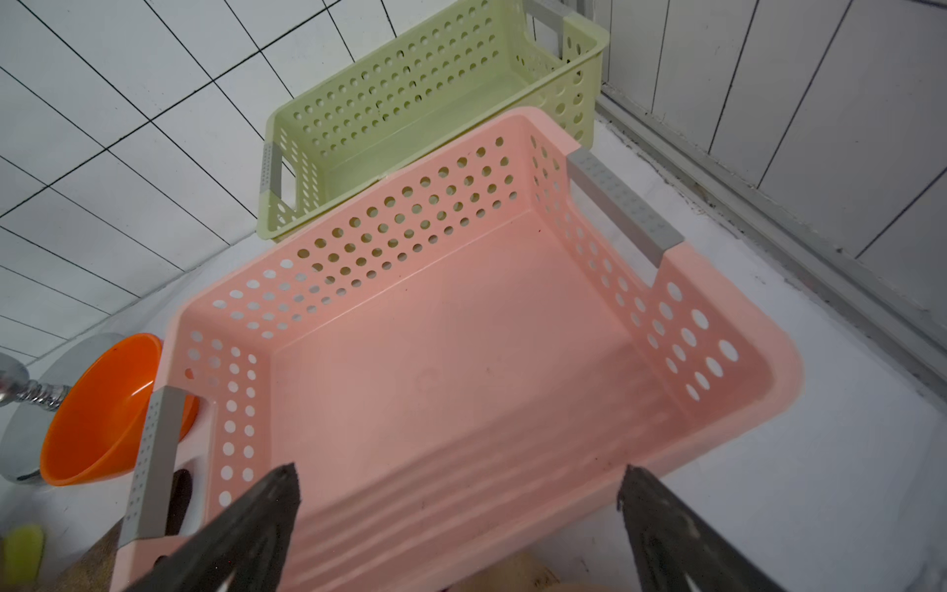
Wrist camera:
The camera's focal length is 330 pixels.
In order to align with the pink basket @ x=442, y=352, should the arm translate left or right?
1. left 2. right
1
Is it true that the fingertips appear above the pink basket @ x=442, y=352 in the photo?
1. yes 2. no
2
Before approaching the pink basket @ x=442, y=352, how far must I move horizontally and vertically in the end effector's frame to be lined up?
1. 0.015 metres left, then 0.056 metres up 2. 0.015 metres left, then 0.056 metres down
2
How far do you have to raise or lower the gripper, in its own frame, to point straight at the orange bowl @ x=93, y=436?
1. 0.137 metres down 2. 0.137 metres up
1
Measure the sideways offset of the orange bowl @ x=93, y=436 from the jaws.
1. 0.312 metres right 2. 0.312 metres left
2
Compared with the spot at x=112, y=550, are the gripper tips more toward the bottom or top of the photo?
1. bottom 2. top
2
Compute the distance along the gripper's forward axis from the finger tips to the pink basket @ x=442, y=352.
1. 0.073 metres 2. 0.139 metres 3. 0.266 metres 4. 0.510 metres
2
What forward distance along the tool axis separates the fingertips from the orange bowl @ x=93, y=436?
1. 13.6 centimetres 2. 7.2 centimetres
1
